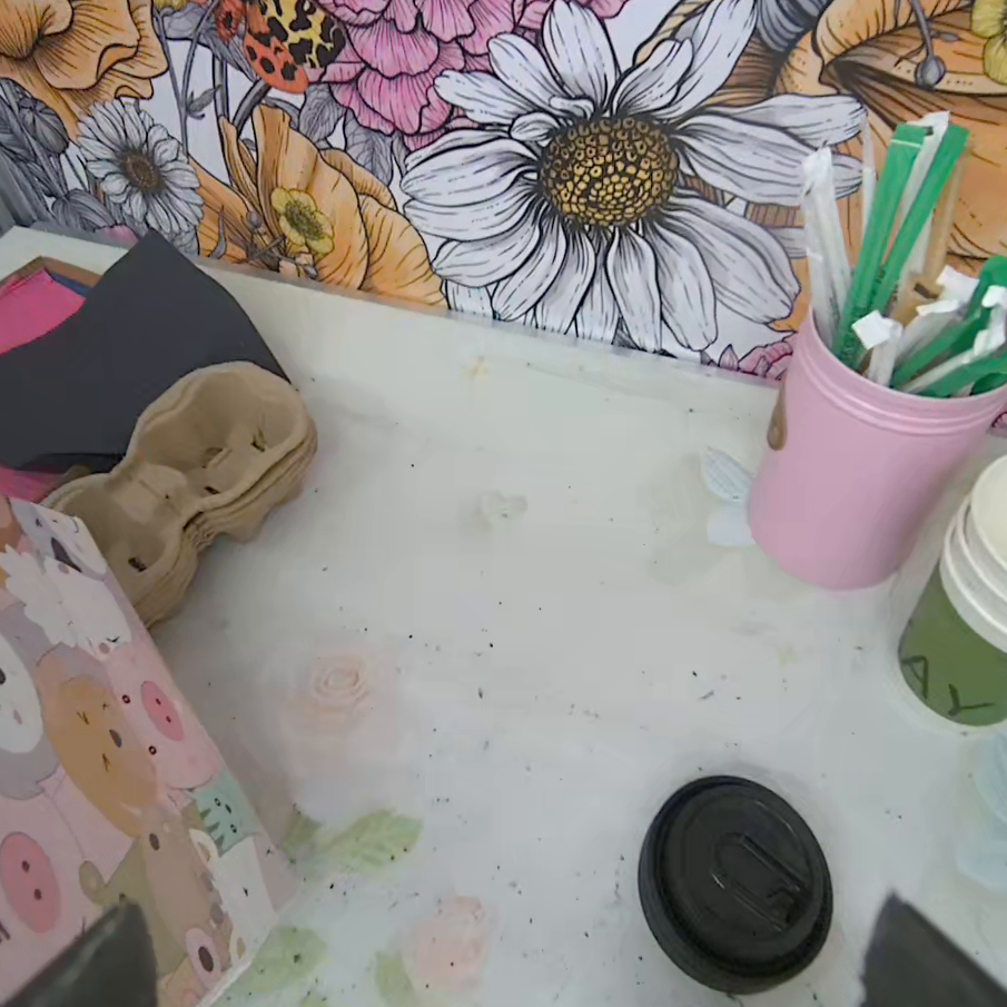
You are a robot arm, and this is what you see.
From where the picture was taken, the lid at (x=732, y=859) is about 14.0 in away.
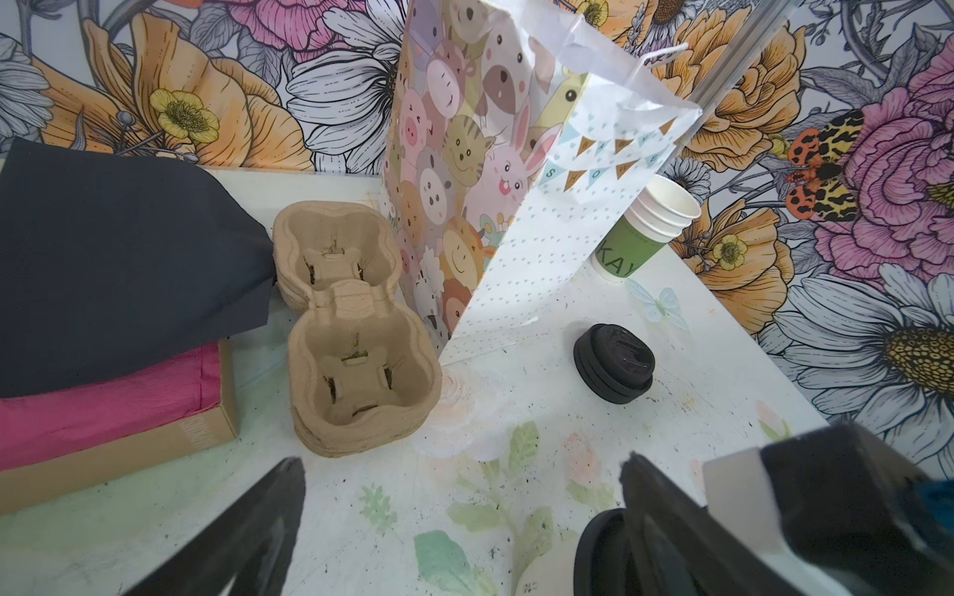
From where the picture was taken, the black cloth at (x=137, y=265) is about 10.1 in away.
